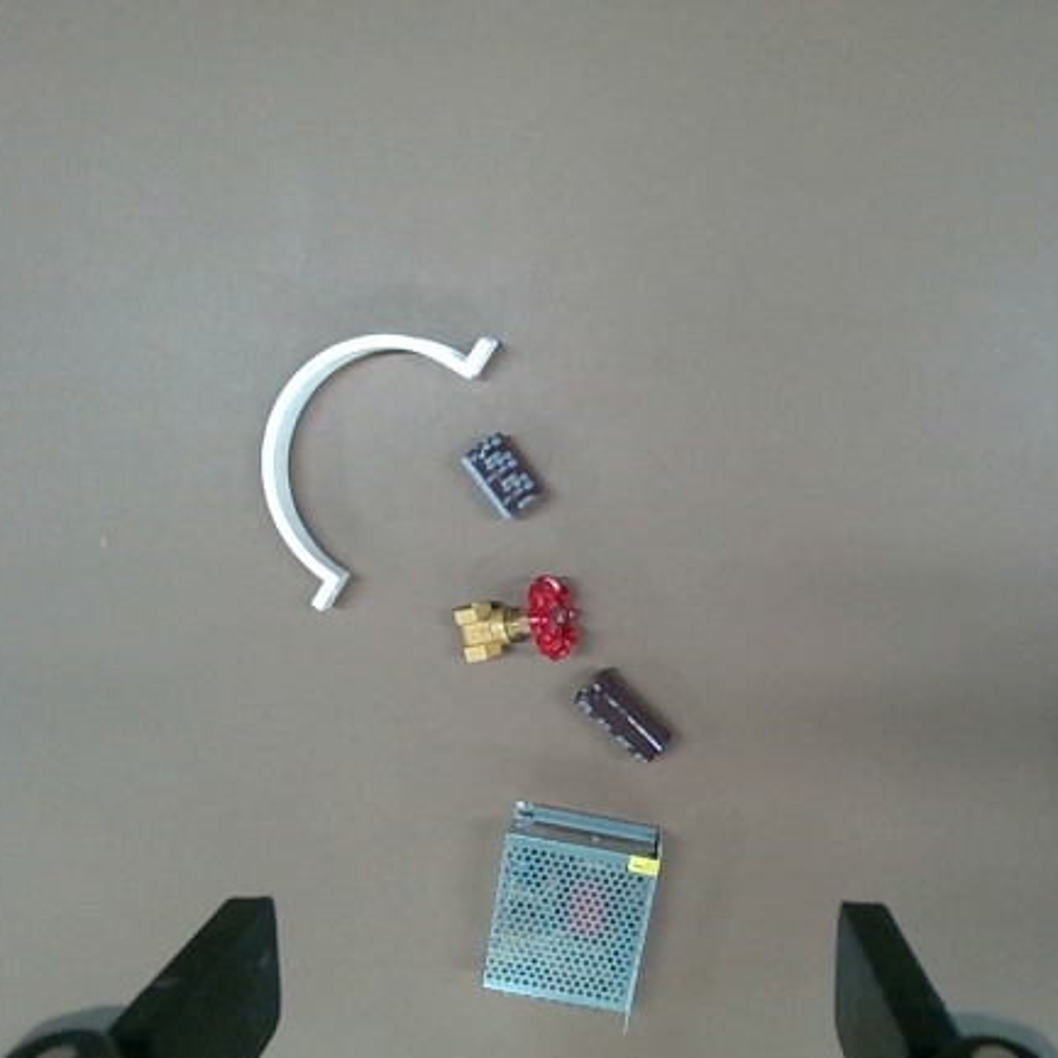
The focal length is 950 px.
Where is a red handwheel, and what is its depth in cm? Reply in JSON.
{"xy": [550, 616], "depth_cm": 56.7}
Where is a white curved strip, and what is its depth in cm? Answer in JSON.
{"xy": [470, 365], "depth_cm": 56.5}
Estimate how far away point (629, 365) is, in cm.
58.4
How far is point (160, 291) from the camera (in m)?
0.588
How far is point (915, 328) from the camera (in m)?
0.574
